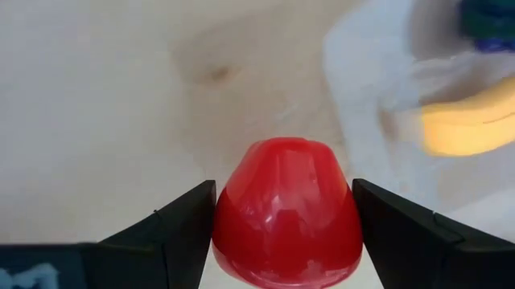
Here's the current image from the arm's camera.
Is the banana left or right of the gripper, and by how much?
right: 10.8 centimeters

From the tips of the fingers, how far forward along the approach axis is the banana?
4.6 centimeters

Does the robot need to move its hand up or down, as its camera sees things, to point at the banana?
up

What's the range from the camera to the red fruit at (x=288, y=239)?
7.7 centimeters

